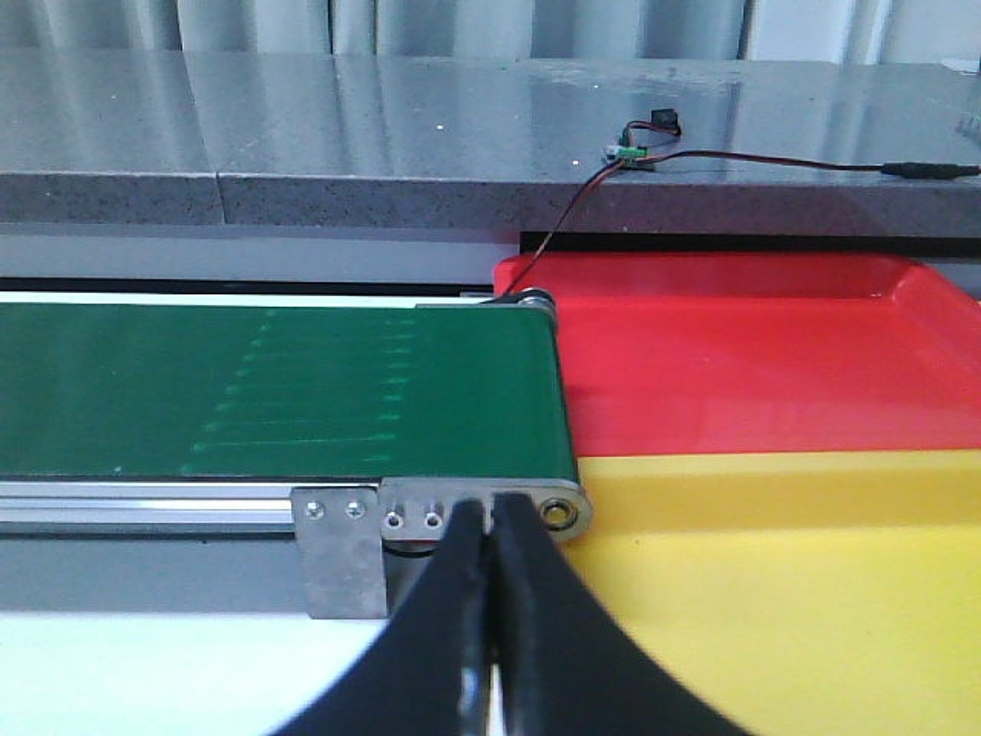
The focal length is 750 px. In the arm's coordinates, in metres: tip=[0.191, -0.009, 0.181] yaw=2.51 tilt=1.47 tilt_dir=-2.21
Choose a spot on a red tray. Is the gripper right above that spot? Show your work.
Red tray: at (736, 370)
Going straight down, the gripper lands: below the picture
Offset right in the picture ≈ 0.159 m
Offset up in the picture ≈ 0.352 m
Picture right, in the arm's axes = (cos(yaw), sin(yaw)) = (cos(2.51), sin(2.51)) = (-0.807, 0.590)
Picture up, in the arm's axes = (-sin(yaw), cos(yaw)) = (-0.590, -0.807)
Move = offset right * picture right + offset up * picture up = 0.159 * (-0.807, 0.590) + 0.352 * (-0.590, -0.807) = (-0.336, -0.190) m
Target = tip + move = (0.191, -0.009) + (-0.336, -0.190) = (-0.145, -0.199) m
Length of the move = sqrt((-0.336)^2 + (-0.190)^2) = 0.386 m
Lined up (within 0.02 m)? 0.386 >= 0.02, so no
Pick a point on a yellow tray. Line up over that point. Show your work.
Yellow tray: at (797, 583)
Going straight down, the gripper lands: below the picture
Offset right in the picture ≈ 0.130 m
Offset up in the picture ≈ 0.162 m
Picture right, in the arm's axes = (cos(yaw), sin(yaw)) = (cos(2.51), sin(2.51)) = (-0.807, 0.590)
Picture up, in the arm's axes = (-sin(yaw), cos(yaw)) = (-0.590, -0.807)
Move = offset right * picture right + offset up * picture up = 0.130 * (-0.807, 0.590) + 0.162 * (-0.590, -0.807) = (-0.200, -0.054) m
Target = tip + move = (0.191, -0.009) + (-0.200, -0.054) = (-0.009, -0.063) m
Length of the move = sqrt((-0.200)^2 + (-0.054)^2) = 0.207 m
Lined up already (within 0.02 m)? 0.207 >= 0.02, so no
